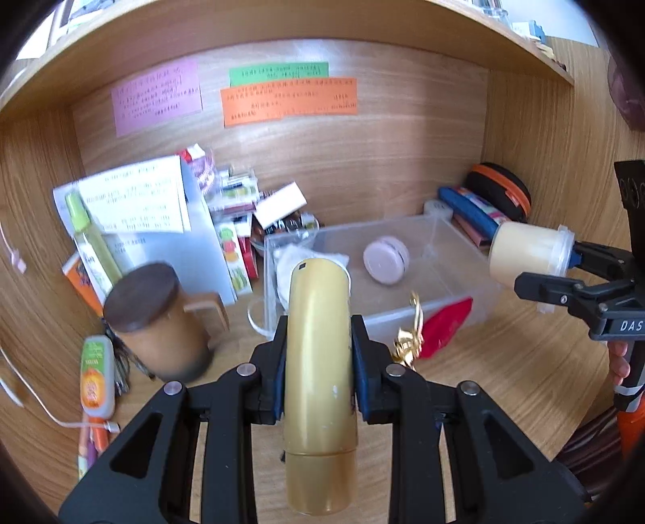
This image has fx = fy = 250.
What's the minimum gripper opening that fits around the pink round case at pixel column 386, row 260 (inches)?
2.5 in.
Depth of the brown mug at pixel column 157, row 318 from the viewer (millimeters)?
169 mm.
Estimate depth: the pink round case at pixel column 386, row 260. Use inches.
12.1 in.
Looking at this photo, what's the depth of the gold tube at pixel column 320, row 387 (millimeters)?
74 mm.
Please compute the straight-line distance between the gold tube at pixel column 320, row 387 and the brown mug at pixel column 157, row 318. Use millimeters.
167 mm.
